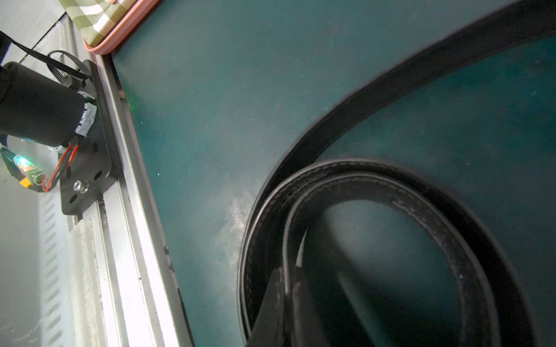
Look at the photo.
As seen in the photo, which lies farther from the camera: the loose coil near (391,192) or the surface at (180,155)?
Answer: the surface at (180,155)
Estimate depth: the surface at (355,215).
Answer: ~11.5 cm
Which has more distance from the camera: the surface at (206,243) or the surface at (268,275)?
Answer: the surface at (206,243)
What's the depth to the surface at (233,325)?
Answer: ~12.4 cm
From the camera, how far is the surface at (489,120)?
Answer: ~10.7 cm
Depth to the surface at (408,245), please.
Answer: ~10.3 cm
